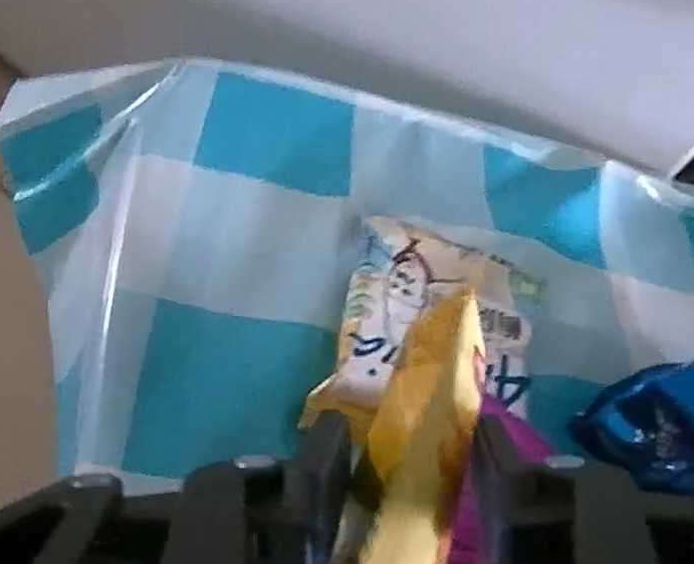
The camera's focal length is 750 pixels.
Q1. Point to the checked tablecloth.
A1. [240, 220]

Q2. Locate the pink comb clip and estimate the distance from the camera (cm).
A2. I don't see any pink comb clip in this image.

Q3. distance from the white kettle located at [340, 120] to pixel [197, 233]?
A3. I don't see the white kettle anywhere in the frame.

